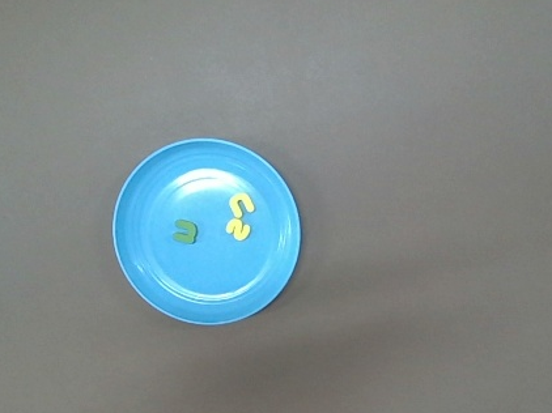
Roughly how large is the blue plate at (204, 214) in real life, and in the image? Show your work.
Actual size ≈ 19.7 cm
Edges: (113, 231), (300, 231)
Apparent size = 300 − 113 = 187 px
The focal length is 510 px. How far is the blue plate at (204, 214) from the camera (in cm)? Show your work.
Distance from the camera = focal length × actual size ÷ apparent size = 510 × 19.7 ÷ 187 = 53.7 cm
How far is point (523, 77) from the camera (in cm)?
53.2
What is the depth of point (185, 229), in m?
0.548
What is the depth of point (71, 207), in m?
0.550
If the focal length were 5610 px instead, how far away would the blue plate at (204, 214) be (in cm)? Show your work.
Distance from the camera = focal length × actual size ÷ apparent size = 5610 × 19.7 ÷ 187 = 591.0 cm
